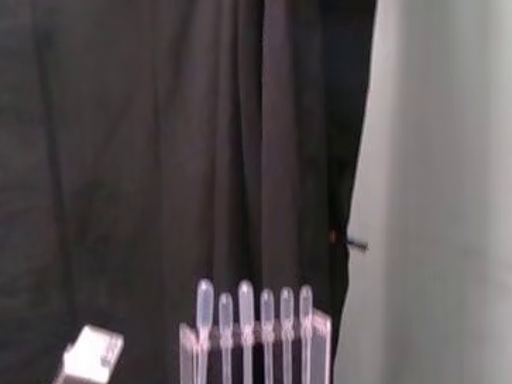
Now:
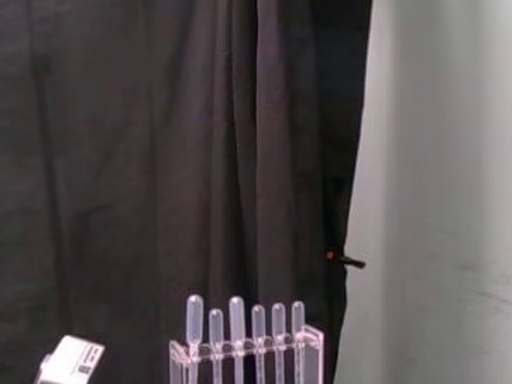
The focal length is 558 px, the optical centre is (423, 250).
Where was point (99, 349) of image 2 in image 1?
[118, 341]
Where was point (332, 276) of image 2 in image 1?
[335, 258]
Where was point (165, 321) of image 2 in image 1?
[169, 299]
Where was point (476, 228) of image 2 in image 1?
[480, 214]
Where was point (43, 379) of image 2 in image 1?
[66, 372]
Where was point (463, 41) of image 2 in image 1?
[472, 25]
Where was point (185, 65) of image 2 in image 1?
[190, 42]
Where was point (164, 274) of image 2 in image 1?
[167, 253]
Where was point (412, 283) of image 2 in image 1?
[414, 266]
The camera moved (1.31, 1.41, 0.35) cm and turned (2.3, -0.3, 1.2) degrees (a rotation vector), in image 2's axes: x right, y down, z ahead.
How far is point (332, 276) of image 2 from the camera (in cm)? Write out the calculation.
Same point in image 1: (335, 258)
Lens distortion: small
With the camera's turn undone = (335, 258) rotated by (-2.3, 0.3, -1.2) degrees = (338, 282)
Shift in x = 338 - 332 = 6 px, too small to triangulate
Depth by eye ≈ 127.2 cm
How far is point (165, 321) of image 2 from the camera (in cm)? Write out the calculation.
Same point in image 1: (169, 299)
Lens distortion: small
With the camera's turn undone = (169, 299) rotated by (-2.3, 0.3, -1.2) degrees = (173, 327)
Shift in x = 173 - 165 = 8 px, too small to triangulate
Depth by eye ≈ 115.3 cm
